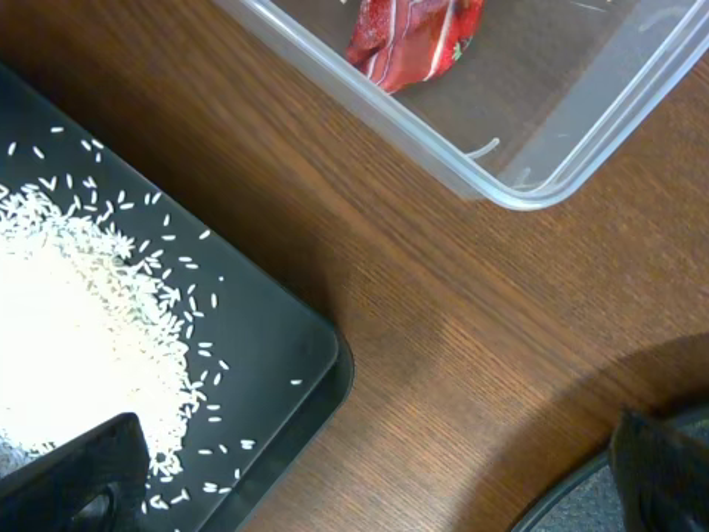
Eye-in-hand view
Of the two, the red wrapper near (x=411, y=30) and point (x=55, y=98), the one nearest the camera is the red wrapper near (x=411, y=30).
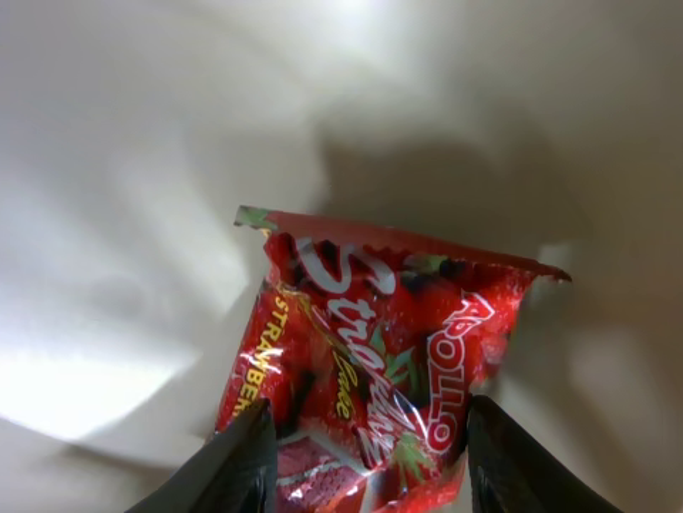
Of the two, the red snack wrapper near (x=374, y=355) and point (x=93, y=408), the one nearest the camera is the red snack wrapper near (x=374, y=355).
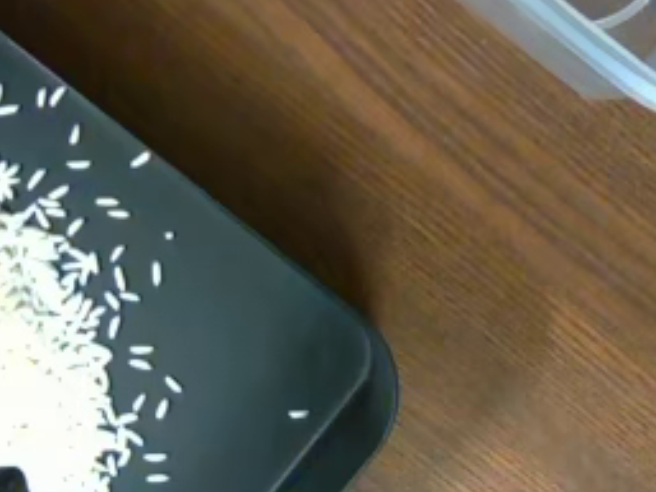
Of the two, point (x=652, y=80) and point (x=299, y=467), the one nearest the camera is point (x=652, y=80).
